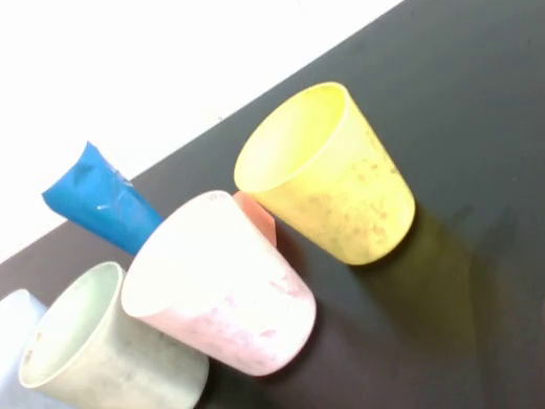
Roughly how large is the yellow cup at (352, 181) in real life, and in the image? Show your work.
Real span: about 10.2 cm
Edge pixels: (265, 118), (411, 223)
Span in pixels = sqrt((411 - 265)^2 + (223 - 118)^2) = 180 px
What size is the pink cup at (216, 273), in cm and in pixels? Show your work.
Real span: about 10.2 cm
Edge pixels: (149, 239), (313, 322)
Span in pixels = sqrt((313 - 149)^2 + (322 - 239)^2) = 184 px
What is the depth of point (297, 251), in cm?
39.7
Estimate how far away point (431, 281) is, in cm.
31.1
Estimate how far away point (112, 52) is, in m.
0.575
